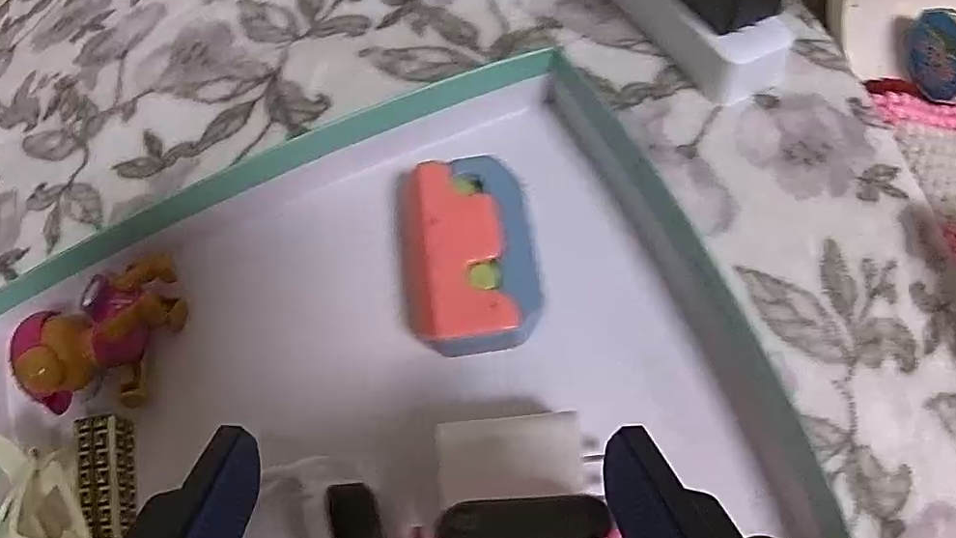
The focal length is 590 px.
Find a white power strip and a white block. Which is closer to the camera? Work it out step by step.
White power strip: at (681, 14), depth ≈ 22.6 cm
White block: at (507, 448), depth ≈ 16.1 cm
Comparison: 16.1 < 22.6
Closer to the camera: white block
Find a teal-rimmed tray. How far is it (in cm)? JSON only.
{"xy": [279, 162], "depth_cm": 22.4}
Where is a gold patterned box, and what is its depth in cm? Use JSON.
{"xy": [106, 472], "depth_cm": 18.7}
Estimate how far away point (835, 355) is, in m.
0.182
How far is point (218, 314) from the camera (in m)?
0.223
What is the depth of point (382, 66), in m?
0.268
